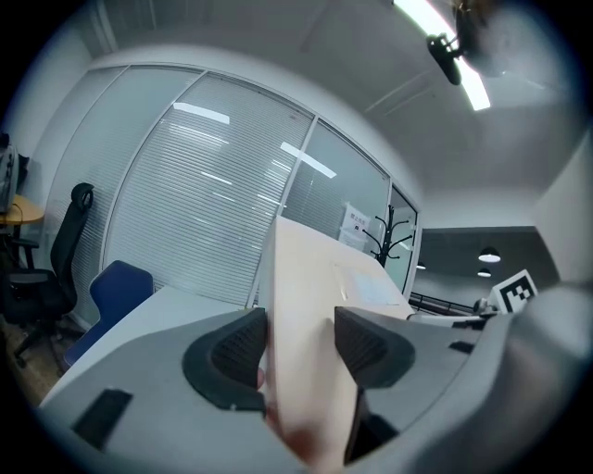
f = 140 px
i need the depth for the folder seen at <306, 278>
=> The estimated depth of the folder seen at <306, 278> from the camera is 11.7 centimetres.
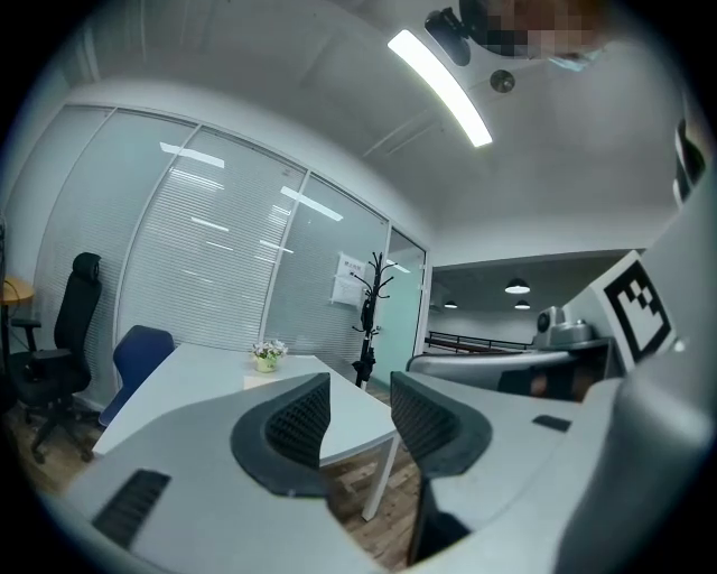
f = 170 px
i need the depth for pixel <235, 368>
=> The estimated depth of pixel <235, 368> from the camera is 72.0 centimetres.
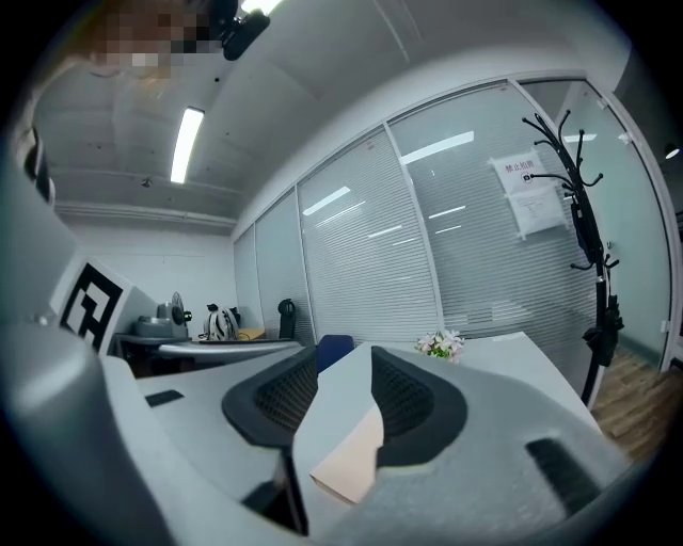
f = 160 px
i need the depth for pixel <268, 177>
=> The estimated depth of pixel <268, 177> from the camera is 205.0 centimetres.
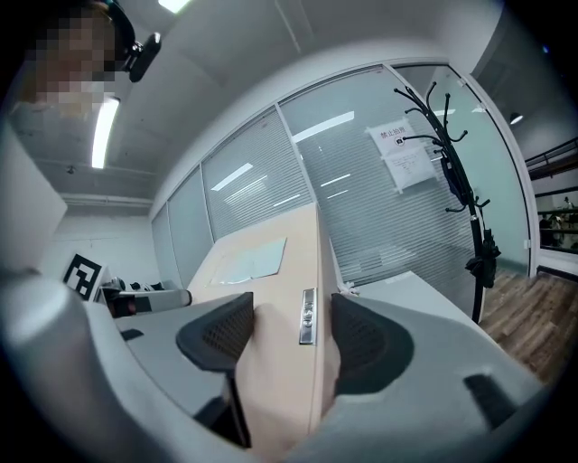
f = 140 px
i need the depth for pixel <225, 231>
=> The estimated depth of pixel <225, 231> from the camera is 120.2 centimetres.
